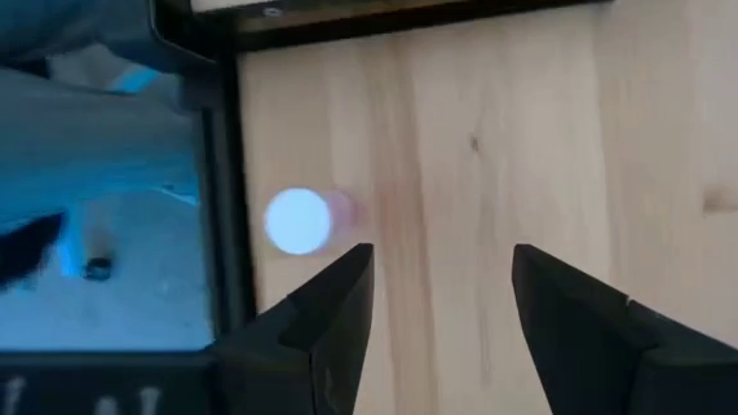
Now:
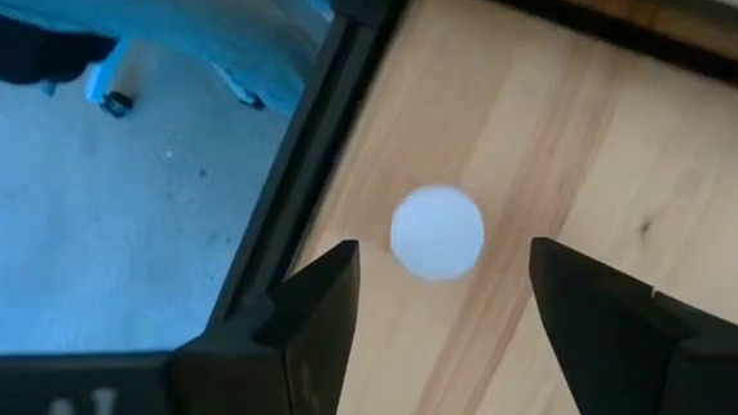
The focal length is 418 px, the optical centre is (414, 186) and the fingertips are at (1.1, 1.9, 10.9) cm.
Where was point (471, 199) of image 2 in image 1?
[350, 191]
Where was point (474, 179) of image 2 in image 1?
[345, 177]
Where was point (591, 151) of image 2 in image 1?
[411, 112]
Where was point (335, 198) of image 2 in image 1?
[259, 235]
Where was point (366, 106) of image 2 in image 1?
[247, 164]
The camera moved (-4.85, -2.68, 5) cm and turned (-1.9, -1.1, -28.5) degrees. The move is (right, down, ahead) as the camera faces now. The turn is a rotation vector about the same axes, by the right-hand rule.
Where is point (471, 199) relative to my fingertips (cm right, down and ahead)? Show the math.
Same point in image 1: (350, 191)
Lens distortion: small
Corrected for the turn = (350, 191) rotated by (1.9, 1.1, 28.5) degrees = (367, 149)
Disparity in x = 367 − 471 = -104 px
Pixels from centre = 367 − 414 = -47 px
Depth = (focal length × move right − pixels from centre × move ahead) / disparity = (418 × (-4.85) − (-47) × 5) / (-104) = (-2027.3 − (-235)) / (-104) = -1792.3 / (-104) = 17.2 cm
Right of the camera = (x − centre x) × depth / focal length = (471 − 414) × 17.2 / 418 = 2.3 cm
Down from the camera = (y − centre y) × depth / focal length = (199 − 186) × 17.2 / 418 = 0.5 cm
From the fingertips = (right, down, depth) − fingertips = (2.3, 0.5, 17.2) − (1.1, 1.9, 10.9) = (1.2, -1.4, 6.3) cm
Between the fingers? no
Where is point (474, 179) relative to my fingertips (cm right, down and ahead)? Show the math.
Same point in image 1: (345, 177)
Lens distortion: small
Corrected for the turn = (345, 177) rotated by (1.9, 1.1, 28.5) degrees = (369, 134)
Disparity in x = 369 − 474 = -105 px
Pixels from centre = 369 − 414 = -45 px
Depth = (focal length × move right − pixels from centre × move ahead) / disparity = (418 × (-4.85) − (-45) × 5) / (-105) = (-2027.3 − (-225)) / (-105) = -1802.3 / (-105) = 17.2 cm
Right of the camera = (x − centre x) × depth / focal length = (474 − 414) × 17.2 / 418 = 2.5 cm
Down from the camera = (y − centre y) × depth / focal length = (179 − 186) × 17.2 / 418 = -0.3 cm
From the fingertips = (right, down, depth) − fingertips = (2.5, -0.3, 17.2) − (1.1, 1.9, 10.9) = (1.4, -2.2, 6.3) cm
Between the fingers? no
